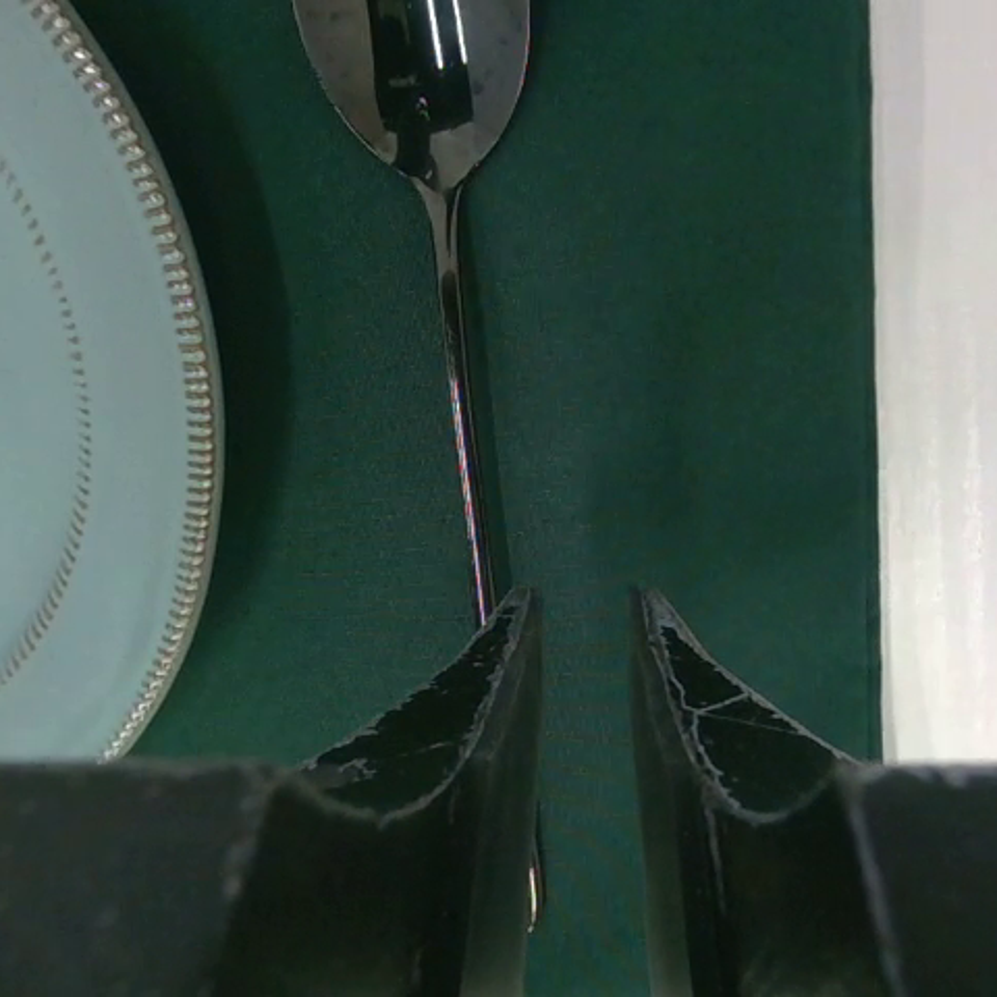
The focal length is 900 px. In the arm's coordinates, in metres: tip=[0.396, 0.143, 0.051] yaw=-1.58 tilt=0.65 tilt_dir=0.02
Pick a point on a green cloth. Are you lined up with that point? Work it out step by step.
Green cloth: at (665, 233)
Where the gripper would land if it went straight down: (587, 549)
Offset right in the image: about 0.014 m
Offset up in the image: about 0.061 m
Image right, in the arm's axes = (cos(yaw), sin(yaw)) = (cos(-1.58), sin(-1.58)) = (-0.009, -1.000)
Image up, in the arm's axes = (-sin(yaw), cos(yaw)) = (1.000, -0.009)
Move = offset right * image right + offset up * image up = 0.014 * (-0.009, -1.000) + 0.061 * (1.000, -0.009) = (0.061, -0.015) m
Goal = tip + move = (0.396, 0.143) + (0.061, -0.015) = (0.457, 0.128) m
Length of the move = sqrt(0.061^2 + (-0.015)^2) = 0.063 m
Lined up (within 0.02 m)? 0.063 >= 0.02, so no
